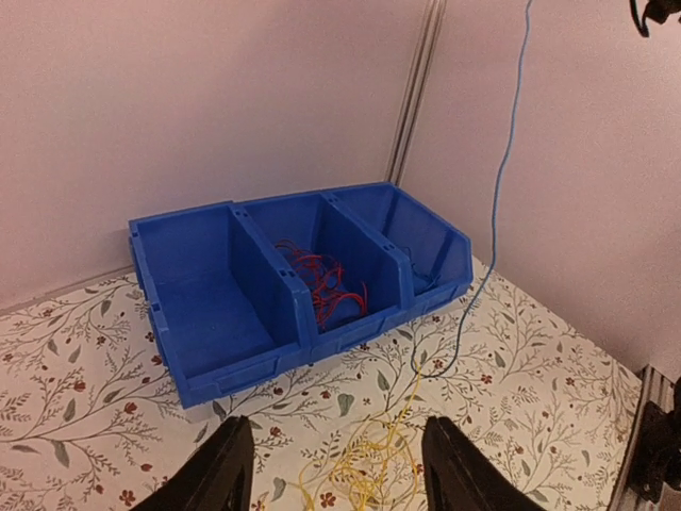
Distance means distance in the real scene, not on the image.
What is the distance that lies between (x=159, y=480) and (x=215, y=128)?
18.85 inches

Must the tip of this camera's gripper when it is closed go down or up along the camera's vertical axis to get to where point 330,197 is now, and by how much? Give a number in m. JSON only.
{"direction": "up", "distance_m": 0.136}

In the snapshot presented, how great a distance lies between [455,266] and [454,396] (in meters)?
0.212

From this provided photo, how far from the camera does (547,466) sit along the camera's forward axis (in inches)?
13.66

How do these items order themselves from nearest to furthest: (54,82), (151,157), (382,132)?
(54,82) → (151,157) → (382,132)

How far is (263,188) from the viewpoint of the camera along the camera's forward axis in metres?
0.652

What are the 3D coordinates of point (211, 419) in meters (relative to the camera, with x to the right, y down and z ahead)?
(-0.137, 0.184, 0.348)

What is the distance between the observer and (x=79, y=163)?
39.4cm

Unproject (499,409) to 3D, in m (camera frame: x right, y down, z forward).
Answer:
(0.216, 0.211, 0.418)

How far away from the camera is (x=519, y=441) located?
0.378m

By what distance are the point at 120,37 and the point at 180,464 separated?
1.629ft

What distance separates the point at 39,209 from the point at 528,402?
73.0 centimetres

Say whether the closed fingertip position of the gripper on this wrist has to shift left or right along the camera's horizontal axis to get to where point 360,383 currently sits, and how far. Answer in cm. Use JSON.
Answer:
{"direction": "right", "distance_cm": 2.8}

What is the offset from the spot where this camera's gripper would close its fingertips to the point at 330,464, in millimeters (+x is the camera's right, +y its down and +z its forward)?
(-8, 170, 239)

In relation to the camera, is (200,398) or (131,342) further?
(131,342)

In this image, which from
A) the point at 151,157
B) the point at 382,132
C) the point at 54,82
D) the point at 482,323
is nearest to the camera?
the point at 54,82

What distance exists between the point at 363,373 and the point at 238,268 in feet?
0.735

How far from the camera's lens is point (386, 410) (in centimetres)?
40.0

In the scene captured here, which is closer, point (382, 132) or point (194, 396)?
point (194, 396)

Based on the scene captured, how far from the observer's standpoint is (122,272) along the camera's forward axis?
515 mm

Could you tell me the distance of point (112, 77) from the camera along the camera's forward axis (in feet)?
1.201

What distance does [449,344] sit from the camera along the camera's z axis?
505 millimetres

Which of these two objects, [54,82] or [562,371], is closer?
[54,82]

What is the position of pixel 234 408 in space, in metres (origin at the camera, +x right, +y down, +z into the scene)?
(-0.114, 0.175, 0.366)

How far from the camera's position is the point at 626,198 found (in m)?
0.498

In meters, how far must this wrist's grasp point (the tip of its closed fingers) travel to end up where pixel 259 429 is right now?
0.305

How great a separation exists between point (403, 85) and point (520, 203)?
362 millimetres
